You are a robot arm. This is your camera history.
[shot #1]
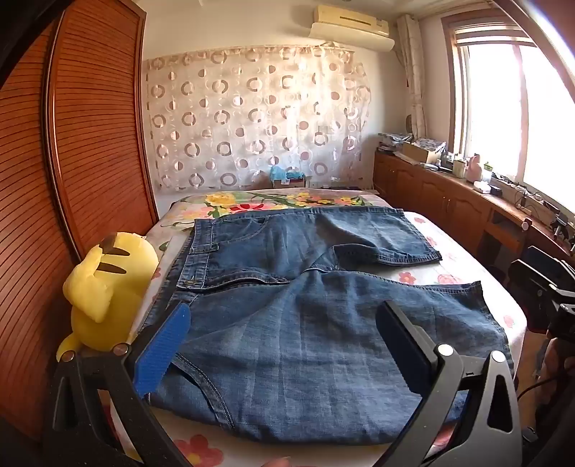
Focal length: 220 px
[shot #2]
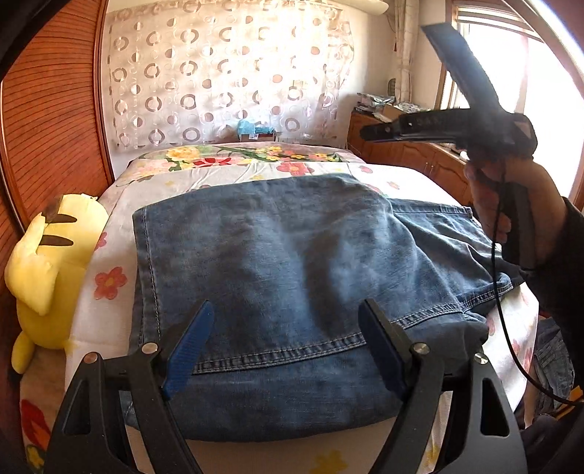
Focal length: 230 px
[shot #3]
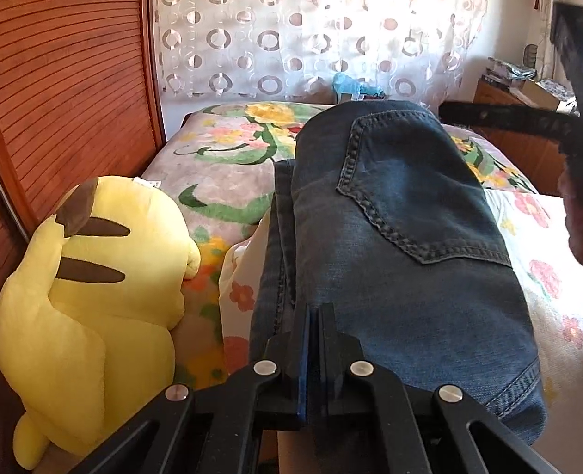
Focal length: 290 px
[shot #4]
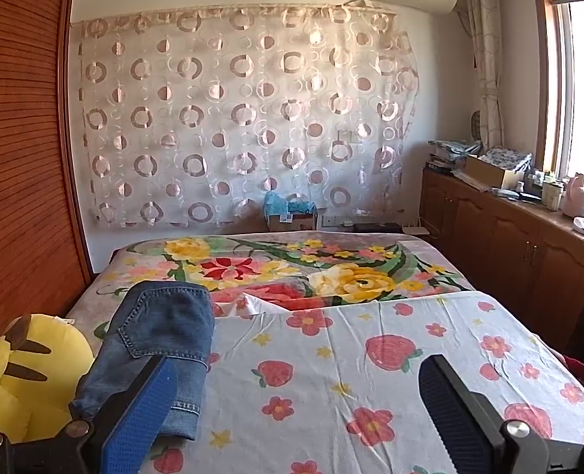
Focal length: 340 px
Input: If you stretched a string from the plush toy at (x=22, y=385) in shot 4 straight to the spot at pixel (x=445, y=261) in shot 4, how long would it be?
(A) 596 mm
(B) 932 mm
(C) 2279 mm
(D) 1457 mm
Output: D
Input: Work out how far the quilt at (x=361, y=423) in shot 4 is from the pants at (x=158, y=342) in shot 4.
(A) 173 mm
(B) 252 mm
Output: B
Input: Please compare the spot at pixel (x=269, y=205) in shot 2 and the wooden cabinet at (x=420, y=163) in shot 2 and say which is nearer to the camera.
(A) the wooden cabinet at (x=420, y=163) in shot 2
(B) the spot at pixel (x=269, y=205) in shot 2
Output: B
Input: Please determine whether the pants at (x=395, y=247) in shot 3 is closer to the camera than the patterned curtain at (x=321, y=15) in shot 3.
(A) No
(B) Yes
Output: B
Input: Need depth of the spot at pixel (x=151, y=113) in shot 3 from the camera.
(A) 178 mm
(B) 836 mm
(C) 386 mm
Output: B
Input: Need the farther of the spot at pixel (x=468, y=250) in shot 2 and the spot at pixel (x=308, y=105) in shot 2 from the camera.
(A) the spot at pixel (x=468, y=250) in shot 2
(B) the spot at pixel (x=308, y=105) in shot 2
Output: B
